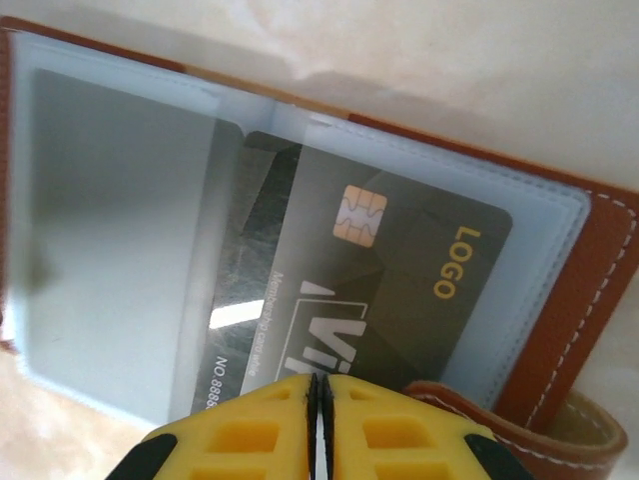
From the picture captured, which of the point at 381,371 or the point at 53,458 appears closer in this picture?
the point at 381,371

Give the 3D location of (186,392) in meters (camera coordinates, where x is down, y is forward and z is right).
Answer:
(0.038, 0.101, -0.034)

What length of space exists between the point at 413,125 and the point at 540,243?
3.3 cm

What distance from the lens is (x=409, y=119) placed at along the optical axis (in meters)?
0.081

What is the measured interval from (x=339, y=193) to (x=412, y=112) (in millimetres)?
23

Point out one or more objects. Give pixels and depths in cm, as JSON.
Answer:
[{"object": "dark card", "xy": [399, 260], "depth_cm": 7.8}]

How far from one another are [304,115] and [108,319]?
7.4 cm

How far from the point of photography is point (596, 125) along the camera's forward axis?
0.229 feet

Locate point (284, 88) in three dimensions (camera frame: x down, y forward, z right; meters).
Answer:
(-0.035, 0.088, -0.008)

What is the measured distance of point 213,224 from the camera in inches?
3.44

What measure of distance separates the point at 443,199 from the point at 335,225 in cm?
2.1

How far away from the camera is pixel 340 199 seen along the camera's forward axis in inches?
3.08

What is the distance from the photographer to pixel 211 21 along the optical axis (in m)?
0.091

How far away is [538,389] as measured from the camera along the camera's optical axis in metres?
0.077

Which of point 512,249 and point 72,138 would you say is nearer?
point 512,249

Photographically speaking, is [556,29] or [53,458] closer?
[556,29]

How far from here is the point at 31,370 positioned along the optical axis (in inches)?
4.80

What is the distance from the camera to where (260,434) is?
69mm
